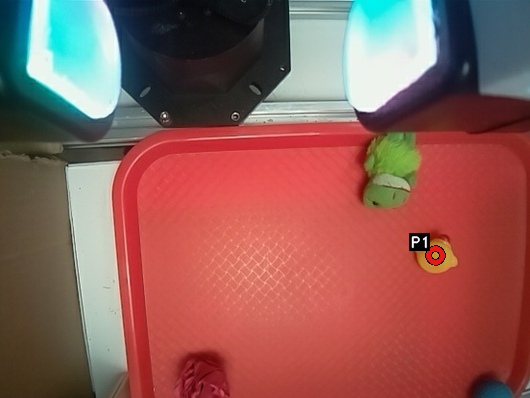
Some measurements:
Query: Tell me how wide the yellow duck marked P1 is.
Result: about 3.5 centimeters
